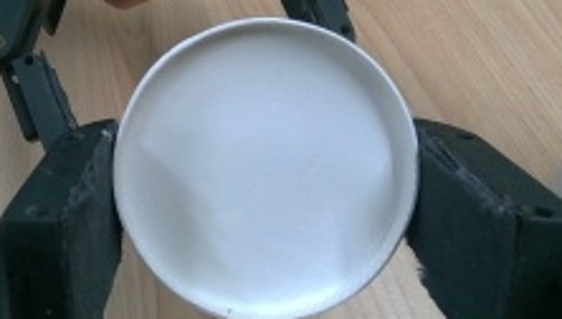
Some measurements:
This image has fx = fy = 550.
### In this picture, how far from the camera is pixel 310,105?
Roughly 9 centimetres.

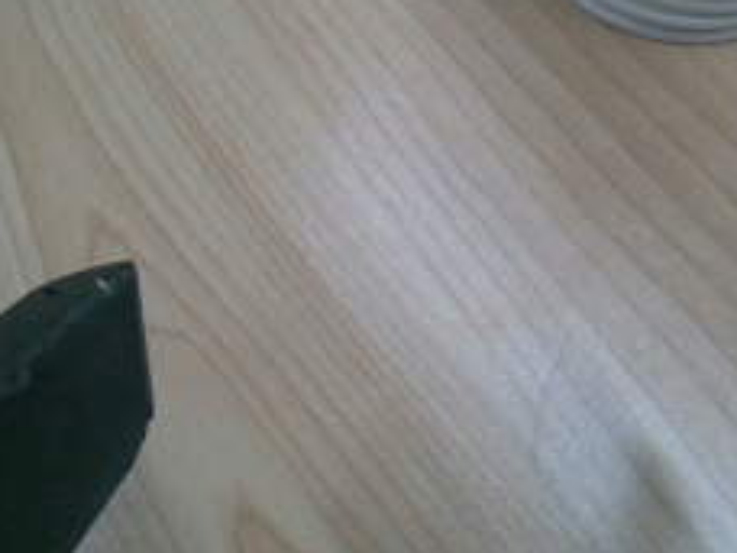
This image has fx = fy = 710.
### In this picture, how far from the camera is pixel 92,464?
Roughly 8 centimetres.

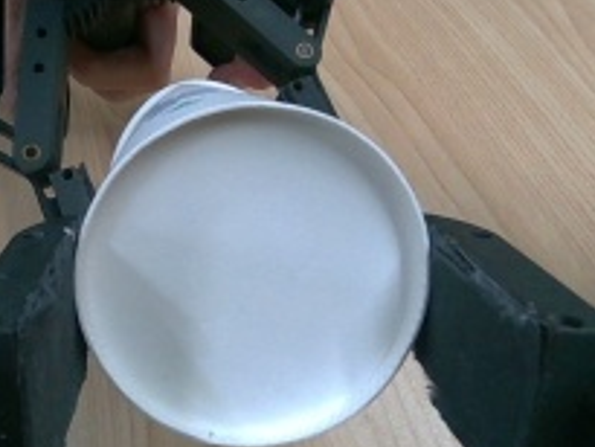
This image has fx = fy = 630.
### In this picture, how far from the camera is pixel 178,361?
Roughly 9 centimetres.

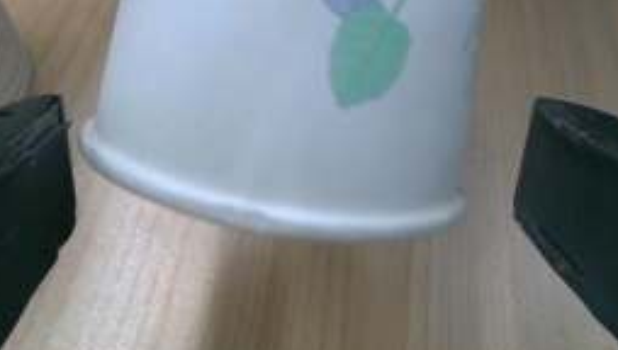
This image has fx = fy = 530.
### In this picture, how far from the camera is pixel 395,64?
Roughly 8 centimetres.

